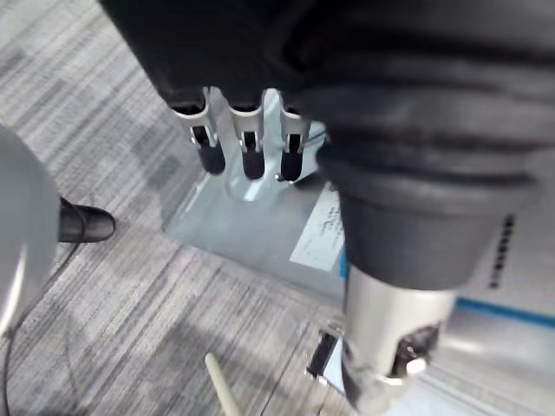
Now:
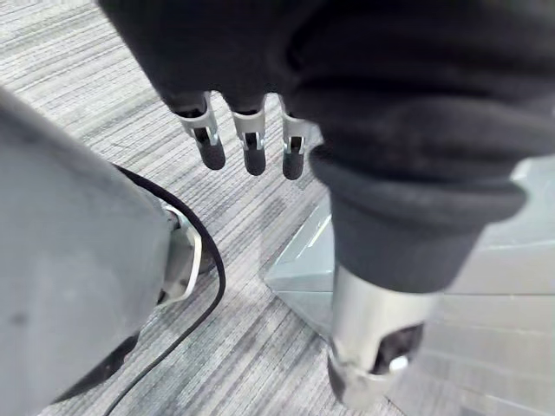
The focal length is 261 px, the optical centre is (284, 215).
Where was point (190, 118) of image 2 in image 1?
on the gripper
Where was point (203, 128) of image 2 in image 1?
on the gripper
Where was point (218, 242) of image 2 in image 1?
[117, 207]
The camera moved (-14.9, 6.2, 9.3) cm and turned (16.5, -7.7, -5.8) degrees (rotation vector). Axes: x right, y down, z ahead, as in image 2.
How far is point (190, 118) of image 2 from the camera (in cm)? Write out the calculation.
Match in image 1: it moves with the camera, so can't triangulate
Depth by eye ≈ 11.5 cm
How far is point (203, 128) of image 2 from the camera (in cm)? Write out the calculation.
Match in image 1: it moves with the camera, so can't triangulate
Depth by eye ≈ 13.6 cm
